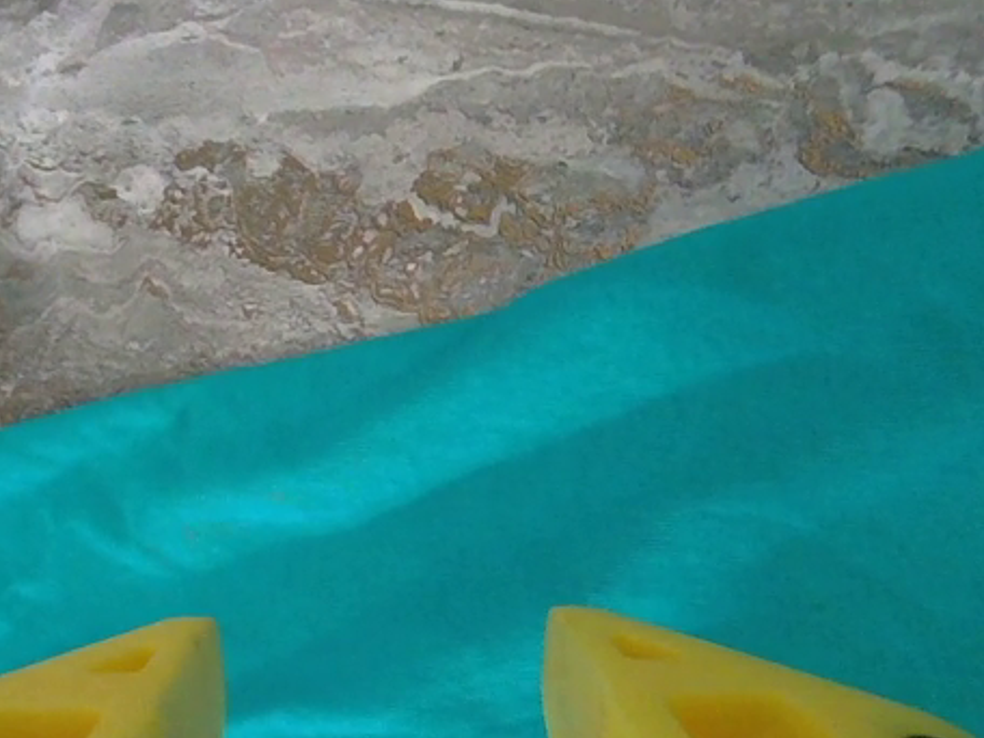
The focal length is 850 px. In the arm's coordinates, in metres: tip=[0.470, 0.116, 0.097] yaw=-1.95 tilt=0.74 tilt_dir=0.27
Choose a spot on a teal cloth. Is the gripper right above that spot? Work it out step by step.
Teal cloth: at (767, 434)
Going straight down, the gripper lands at: (574, 559)
Offset right in the image ≈ 0.035 m
Offset up in the image ≈ 0.023 m
Image right, in the arm's axes = (cos(yaw), sin(yaw)) = (cos(-1.95), sin(-1.95)) = (-0.370, -0.929)
Image up, in the arm's axes = (-sin(yaw), cos(yaw)) = (0.929, -0.370)
Move = offset right × image right + offset up × image up = 0.035 × (-0.370, -0.929) + 0.023 × (0.929, -0.370) = (0.008, -0.041) m
New position = tip + move = (0.470, 0.116) + (0.008, -0.041) = (0.478, 0.075) m
Distance to move = √(0.008² + (-0.041)²) = 0.042 m
Lined up (within 0.02 m)? 0.042 ≥ 0.02, so no
